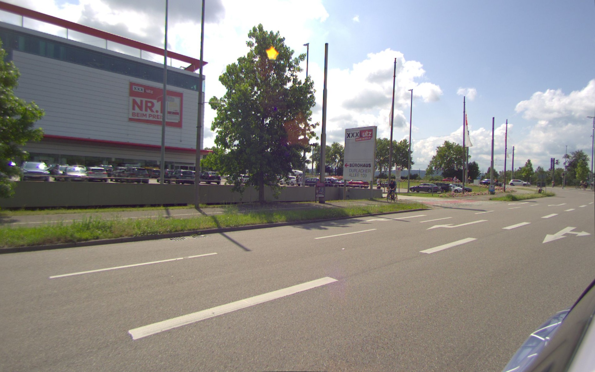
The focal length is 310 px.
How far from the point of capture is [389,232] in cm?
976

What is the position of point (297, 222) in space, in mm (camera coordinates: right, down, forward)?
(169, 1512, 11976)

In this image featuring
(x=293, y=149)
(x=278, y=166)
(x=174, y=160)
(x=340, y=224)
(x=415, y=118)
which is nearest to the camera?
(x=340, y=224)

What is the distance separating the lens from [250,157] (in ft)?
51.7

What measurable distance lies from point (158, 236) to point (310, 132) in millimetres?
12977

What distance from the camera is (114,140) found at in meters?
59.2

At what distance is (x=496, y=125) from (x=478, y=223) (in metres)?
35.4

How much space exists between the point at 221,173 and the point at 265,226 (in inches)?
299

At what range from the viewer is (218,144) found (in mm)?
17326

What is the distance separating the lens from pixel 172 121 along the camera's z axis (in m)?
71.6

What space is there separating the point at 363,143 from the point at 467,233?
16.2 metres

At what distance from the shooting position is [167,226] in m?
9.14

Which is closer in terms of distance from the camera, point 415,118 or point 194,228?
point 194,228

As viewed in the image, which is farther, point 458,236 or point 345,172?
point 345,172

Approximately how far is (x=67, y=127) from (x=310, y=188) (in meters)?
55.3

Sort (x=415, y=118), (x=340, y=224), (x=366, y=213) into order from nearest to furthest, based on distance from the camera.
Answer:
1. (x=340, y=224)
2. (x=366, y=213)
3. (x=415, y=118)

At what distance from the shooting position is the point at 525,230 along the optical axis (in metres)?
10.0

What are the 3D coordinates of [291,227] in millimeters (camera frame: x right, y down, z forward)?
(-78, 1526, 10860)

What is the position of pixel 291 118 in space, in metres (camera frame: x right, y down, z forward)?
(-0.14, -3.60, 18.05)

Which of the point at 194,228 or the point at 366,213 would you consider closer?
the point at 194,228

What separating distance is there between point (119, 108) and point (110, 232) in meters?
66.5

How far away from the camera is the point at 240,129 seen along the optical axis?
15.3 m

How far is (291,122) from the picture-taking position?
58.9 ft
